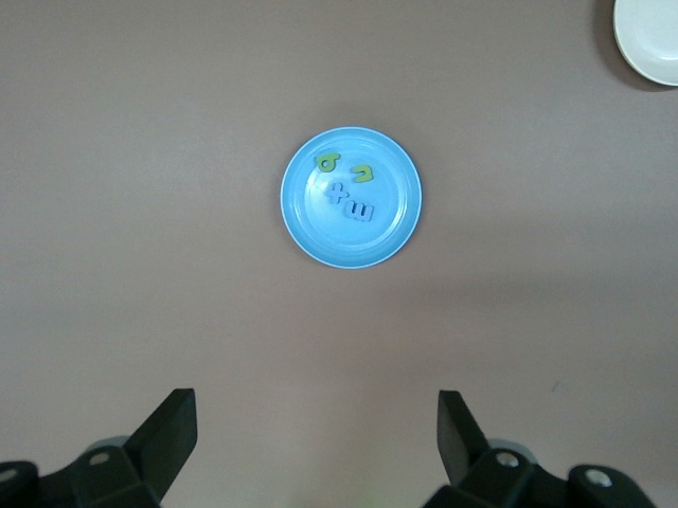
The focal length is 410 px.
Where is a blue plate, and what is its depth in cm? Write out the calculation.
Location: (317, 229)
Endpoints: (351, 127), (351, 268)
Size in the image = 268 − 127 = 141 px
Real size ≈ 19.8 cm
Depth = focal length × real size / size in the image = 410 × 19.8 / 141 = 57.6 cm
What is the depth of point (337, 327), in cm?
63.7
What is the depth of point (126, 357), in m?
0.650
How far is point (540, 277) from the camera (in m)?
0.619
